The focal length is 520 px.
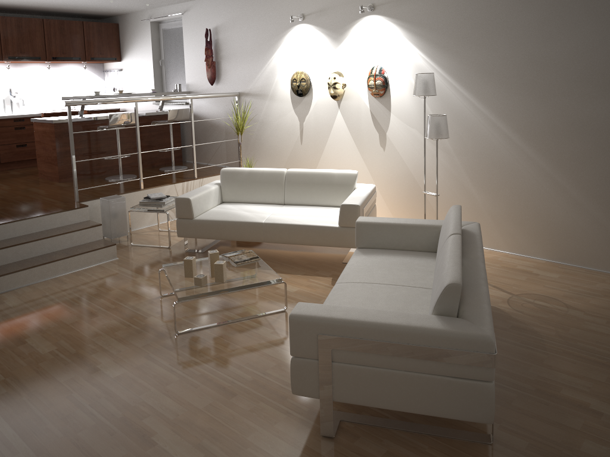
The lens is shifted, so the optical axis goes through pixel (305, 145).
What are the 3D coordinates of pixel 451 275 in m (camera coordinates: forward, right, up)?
(2.37, 0.66, -0.59)

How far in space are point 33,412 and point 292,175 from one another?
121 inches

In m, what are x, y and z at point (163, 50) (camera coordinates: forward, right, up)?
(8.27, -2.24, 1.50)

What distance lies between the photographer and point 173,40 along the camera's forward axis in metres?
8.06

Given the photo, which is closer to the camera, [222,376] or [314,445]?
[314,445]

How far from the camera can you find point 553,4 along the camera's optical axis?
4296mm

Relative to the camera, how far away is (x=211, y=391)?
2.79 metres

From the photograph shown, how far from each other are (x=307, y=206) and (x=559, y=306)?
7.78ft

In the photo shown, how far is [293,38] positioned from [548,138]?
10.1 ft

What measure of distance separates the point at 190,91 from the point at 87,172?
6.09 ft

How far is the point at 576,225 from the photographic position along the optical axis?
172 inches

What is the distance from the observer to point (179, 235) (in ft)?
16.2

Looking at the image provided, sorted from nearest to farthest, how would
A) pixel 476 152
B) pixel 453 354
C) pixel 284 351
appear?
pixel 453 354 < pixel 284 351 < pixel 476 152

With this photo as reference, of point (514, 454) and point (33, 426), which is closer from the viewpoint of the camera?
point (514, 454)

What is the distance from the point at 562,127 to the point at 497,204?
3.00ft

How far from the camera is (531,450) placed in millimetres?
2280

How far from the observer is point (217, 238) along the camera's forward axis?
4836 millimetres

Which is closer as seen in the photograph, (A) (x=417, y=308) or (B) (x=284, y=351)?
(A) (x=417, y=308)

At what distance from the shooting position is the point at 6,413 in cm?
265

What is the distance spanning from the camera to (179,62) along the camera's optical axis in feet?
26.3

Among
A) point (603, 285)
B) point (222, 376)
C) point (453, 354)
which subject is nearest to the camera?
point (453, 354)

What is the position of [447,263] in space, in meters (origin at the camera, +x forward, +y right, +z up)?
(2.54, 0.70, -0.58)

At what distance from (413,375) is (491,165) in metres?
2.96
